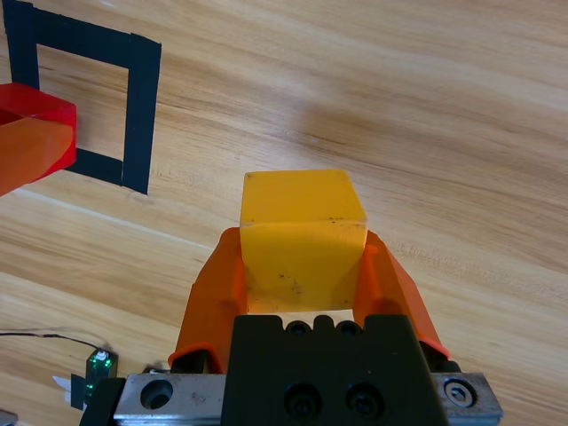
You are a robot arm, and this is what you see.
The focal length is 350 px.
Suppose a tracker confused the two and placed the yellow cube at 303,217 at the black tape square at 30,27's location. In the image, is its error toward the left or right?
left

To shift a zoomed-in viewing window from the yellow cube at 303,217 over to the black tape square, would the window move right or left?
left

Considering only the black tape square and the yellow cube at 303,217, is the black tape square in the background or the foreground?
the background

